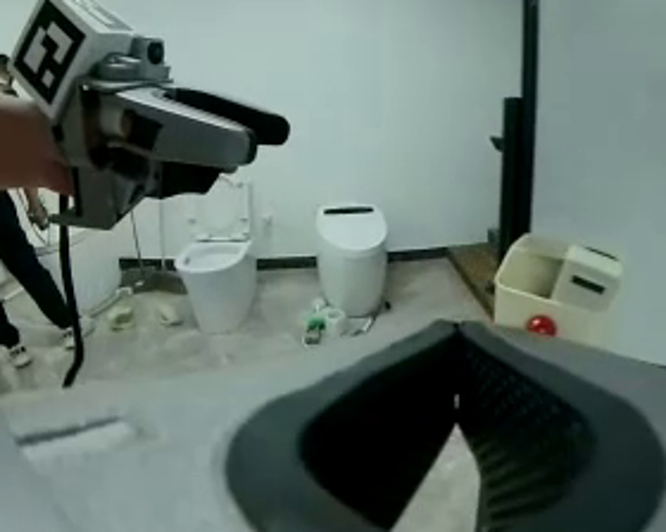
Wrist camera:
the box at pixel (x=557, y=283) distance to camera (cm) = 30
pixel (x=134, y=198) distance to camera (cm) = 27
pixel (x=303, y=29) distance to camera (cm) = 208
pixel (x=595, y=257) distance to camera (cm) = 27
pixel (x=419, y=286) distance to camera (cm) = 236
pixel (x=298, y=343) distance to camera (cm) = 195
